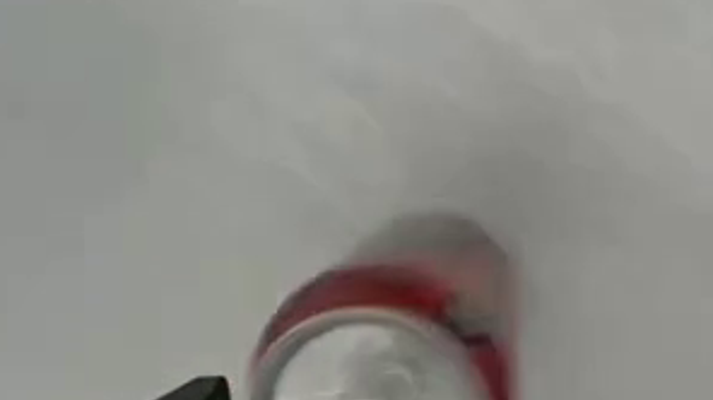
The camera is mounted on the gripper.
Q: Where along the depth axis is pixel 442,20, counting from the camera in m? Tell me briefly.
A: I'd say 0.274 m.
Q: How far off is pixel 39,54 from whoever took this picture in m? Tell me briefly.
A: I'd estimate 0.316 m.
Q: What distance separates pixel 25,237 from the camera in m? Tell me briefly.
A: 0.328 m, roughly.
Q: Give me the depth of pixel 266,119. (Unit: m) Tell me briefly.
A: I'd say 0.295 m.
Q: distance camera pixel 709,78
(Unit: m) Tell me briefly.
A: 0.253 m.
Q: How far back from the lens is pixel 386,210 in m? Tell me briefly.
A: Roughly 0.287 m from the viewpoint.
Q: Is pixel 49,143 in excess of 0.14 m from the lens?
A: yes
